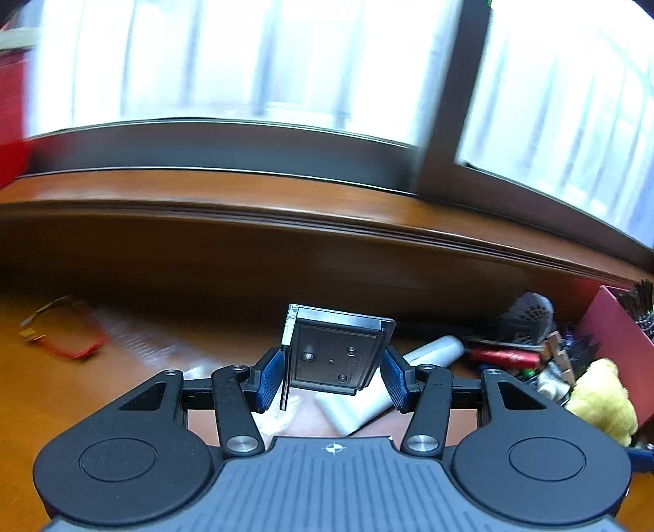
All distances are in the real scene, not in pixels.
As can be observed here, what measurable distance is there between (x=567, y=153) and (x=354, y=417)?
2.052ft

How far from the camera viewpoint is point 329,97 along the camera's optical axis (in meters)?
0.386

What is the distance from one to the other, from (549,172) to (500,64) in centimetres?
24.0

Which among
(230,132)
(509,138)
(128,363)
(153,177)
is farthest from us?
(509,138)

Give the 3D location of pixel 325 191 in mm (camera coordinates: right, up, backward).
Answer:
(-9, 85, -284)

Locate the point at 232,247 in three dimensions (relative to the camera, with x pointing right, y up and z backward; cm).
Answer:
(-8.1, 2.6, -23.2)

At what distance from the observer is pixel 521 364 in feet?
0.771

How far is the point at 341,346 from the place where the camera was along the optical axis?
0.131 m

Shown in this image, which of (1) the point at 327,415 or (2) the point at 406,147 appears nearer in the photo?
(1) the point at 327,415

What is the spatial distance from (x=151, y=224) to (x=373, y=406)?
22.0 cm

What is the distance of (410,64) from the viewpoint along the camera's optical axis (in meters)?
0.354

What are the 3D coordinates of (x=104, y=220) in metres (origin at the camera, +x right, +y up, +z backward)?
(-0.197, 0.052, -0.203)

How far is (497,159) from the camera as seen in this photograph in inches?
17.91

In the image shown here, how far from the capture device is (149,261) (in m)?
0.230

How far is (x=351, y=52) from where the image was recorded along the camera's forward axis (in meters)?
0.347

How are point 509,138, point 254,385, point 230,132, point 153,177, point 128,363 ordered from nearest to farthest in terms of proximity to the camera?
point 254,385
point 128,363
point 153,177
point 230,132
point 509,138

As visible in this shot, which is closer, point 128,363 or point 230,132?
point 128,363

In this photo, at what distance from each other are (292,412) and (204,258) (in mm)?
138

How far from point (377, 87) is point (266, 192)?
0.873ft

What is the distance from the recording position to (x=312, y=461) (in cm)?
5.2

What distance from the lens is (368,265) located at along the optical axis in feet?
0.828

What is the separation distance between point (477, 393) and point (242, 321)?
211mm
